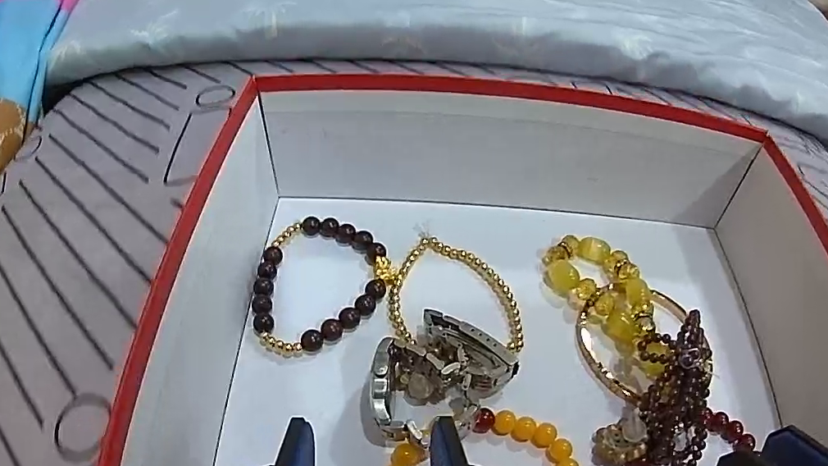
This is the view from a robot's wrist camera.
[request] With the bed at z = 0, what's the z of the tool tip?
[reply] 3.2 cm
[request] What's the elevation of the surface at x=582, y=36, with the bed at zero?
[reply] 3.7 cm
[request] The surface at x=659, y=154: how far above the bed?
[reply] 4.9 cm
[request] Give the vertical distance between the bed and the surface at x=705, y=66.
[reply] 3.6 cm
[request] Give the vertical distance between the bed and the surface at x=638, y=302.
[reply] 1.7 cm
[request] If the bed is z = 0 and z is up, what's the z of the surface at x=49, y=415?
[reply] 0.0 cm
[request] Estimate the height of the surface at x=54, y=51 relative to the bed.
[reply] 3.4 cm
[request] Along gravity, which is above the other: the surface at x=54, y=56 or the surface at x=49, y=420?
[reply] the surface at x=54, y=56
